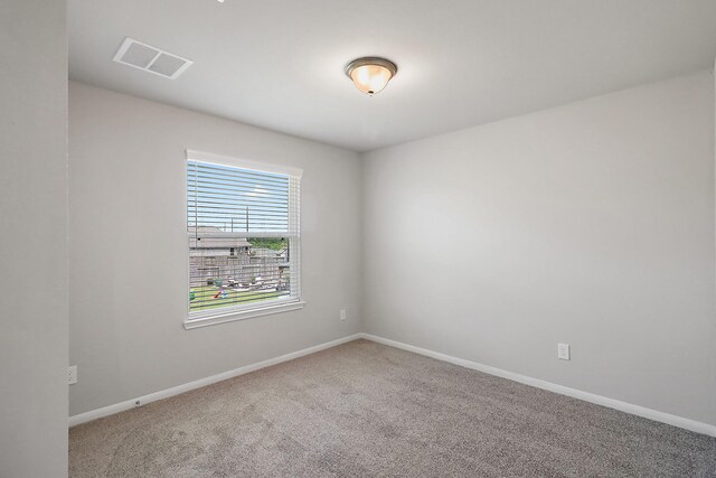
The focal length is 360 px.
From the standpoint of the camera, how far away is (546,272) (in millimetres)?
3139

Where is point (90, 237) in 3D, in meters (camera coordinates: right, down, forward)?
(-1.93, -0.01, 2.62)

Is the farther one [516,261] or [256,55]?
[516,261]

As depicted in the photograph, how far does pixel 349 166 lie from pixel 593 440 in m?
3.51

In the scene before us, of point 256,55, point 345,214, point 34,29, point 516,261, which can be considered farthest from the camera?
point 345,214

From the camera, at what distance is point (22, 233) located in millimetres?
1119

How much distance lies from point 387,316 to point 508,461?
2.38m

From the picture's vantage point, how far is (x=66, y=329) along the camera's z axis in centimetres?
117

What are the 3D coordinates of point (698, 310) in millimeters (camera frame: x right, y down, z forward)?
(2301, 484, 2453)

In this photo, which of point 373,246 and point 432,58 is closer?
point 432,58

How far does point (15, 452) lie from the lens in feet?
3.59

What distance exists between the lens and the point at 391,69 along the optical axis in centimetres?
235

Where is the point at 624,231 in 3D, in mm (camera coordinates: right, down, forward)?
(2006, -59, 2730)

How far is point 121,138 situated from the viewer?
2.76m

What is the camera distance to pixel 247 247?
3.59 meters

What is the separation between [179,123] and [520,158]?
2999 mm

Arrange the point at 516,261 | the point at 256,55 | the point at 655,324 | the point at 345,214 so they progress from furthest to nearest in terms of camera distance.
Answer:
the point at 345,214 → the point at 516,261 → the point at 655,324 → the point at 256,55

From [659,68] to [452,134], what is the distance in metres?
1.71

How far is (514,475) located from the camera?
2006 millimetres

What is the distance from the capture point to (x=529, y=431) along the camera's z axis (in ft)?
8.02

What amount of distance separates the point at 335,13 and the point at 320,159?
2420mm

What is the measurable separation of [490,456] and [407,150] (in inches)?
121

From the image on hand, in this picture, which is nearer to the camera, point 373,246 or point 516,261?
point 516,261
